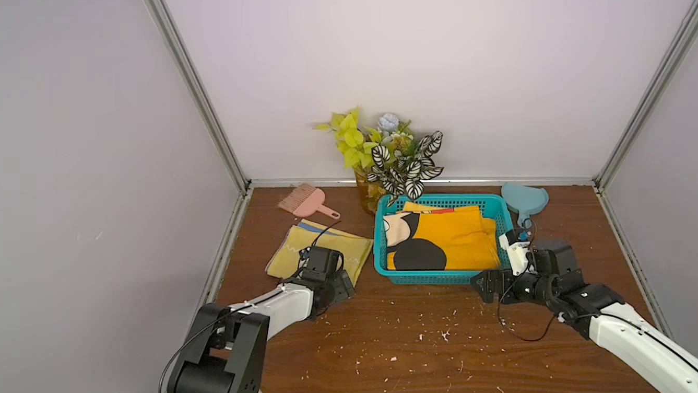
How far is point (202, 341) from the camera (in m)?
0.475
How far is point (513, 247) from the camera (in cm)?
75.7
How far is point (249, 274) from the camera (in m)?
1.022
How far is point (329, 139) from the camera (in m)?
0.985
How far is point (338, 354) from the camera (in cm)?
88.1
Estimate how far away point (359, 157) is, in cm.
92.6
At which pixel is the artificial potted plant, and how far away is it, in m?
(393, 159), 0.928 m
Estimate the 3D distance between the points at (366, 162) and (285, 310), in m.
0.428
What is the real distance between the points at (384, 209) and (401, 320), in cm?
29.9
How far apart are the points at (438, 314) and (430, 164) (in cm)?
38.0
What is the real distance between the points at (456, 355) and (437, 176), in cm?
43.1
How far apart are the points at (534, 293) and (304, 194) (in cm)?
78.0
